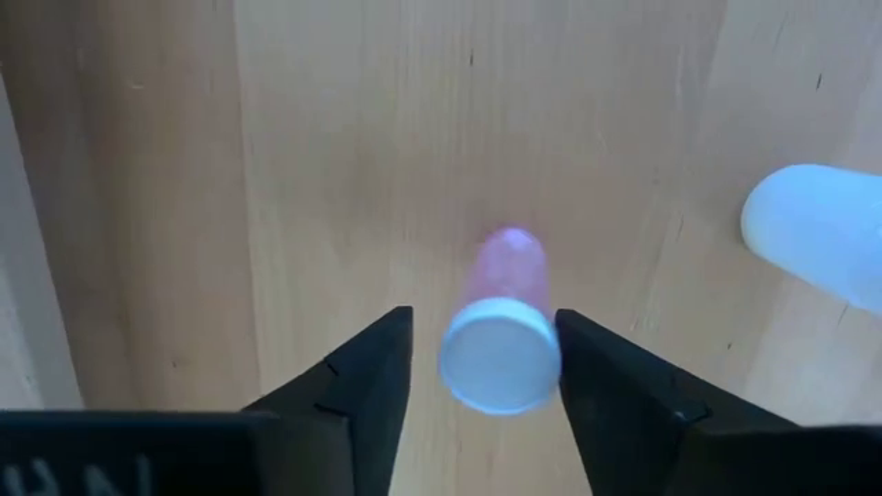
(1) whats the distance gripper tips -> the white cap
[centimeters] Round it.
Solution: 2
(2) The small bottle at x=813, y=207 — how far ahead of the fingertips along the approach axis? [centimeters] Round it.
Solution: 2
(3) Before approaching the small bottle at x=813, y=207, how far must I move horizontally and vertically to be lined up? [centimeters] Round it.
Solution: right 9, up 3
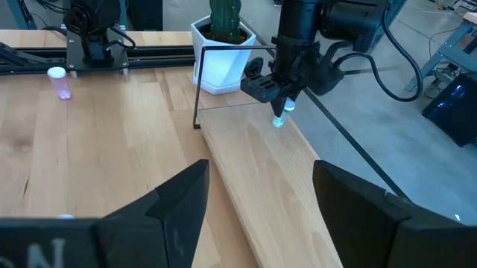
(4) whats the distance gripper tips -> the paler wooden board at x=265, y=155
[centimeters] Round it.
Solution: 33
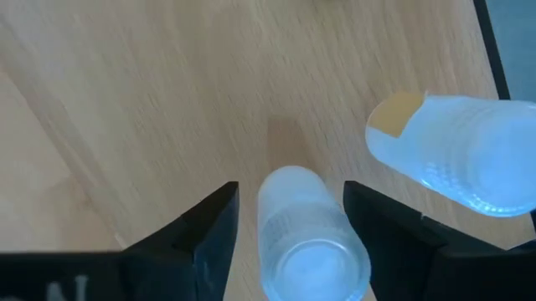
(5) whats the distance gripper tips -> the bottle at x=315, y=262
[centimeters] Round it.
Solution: 4
